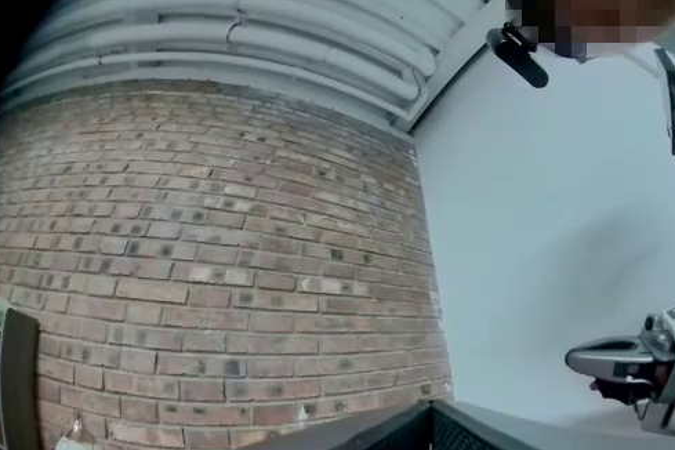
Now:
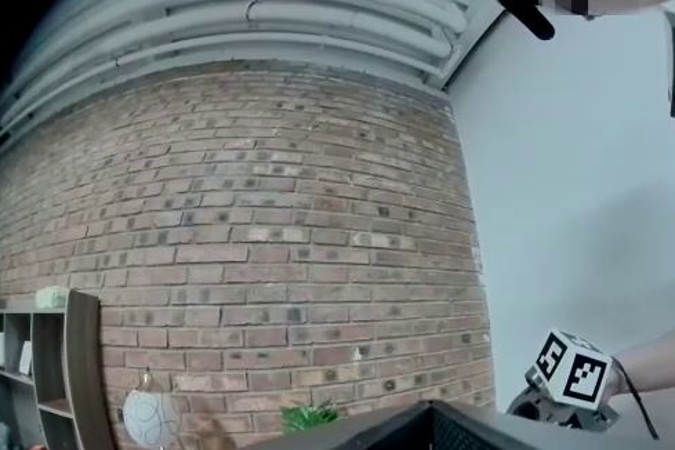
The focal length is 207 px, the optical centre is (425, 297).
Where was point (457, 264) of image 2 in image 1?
[415, 310]
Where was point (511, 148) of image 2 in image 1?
[470, 192]
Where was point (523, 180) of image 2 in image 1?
[482, 224]
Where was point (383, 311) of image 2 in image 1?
[331, 364]
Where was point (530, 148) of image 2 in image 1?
[489, 192]
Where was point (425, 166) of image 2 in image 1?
[384, 208]
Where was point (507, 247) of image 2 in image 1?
[466, 292]
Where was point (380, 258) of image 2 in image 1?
[330, 306]
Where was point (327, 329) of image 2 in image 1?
[269, 384]
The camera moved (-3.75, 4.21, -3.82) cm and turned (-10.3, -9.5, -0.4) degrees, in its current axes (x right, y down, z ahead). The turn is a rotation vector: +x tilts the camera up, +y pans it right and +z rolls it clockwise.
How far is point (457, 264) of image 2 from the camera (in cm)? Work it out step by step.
Same point in image 1: (415, 310)
Lens distortion: small
Corrected for the turn = (415, 310) rotated by (10.3, 9.5, 0.4) degrees = (450, 273)
Shift in y = 273 − 264 = 9 px, too small to triangulate
Estimated depth ≈ 81.7 cm
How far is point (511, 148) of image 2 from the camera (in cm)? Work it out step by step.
Same point in image 1: (470, 192)
Lens distortion: too large to triangulate
Estimated depth ≈ 70.6 cm
